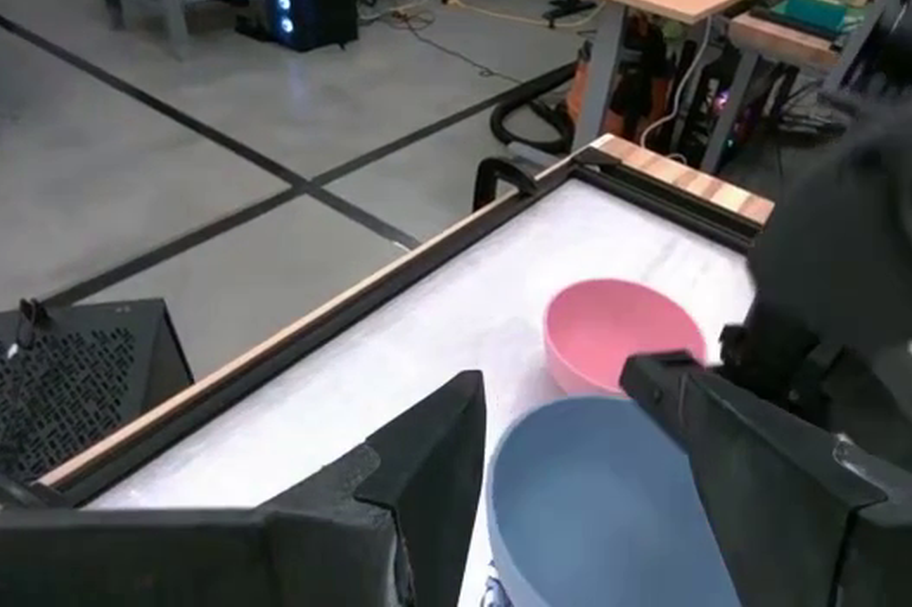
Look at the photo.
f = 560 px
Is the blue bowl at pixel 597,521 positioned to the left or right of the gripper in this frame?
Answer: Easy: right.
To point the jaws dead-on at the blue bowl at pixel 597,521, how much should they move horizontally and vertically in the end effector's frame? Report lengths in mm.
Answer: Go 27 millimeters to the right and 171 millimeters down.
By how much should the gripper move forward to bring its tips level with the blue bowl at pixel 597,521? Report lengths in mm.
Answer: The blue bowl at pixel 597,521 is 160 millimeters ahead.
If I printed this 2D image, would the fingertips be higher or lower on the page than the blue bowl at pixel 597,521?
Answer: In the 2D image, the fingertips appear higher than the blue bowl at pixel 597,521.
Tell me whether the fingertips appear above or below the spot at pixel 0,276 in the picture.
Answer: In the picture, the fingertips are below the spot at pixel 0,276.
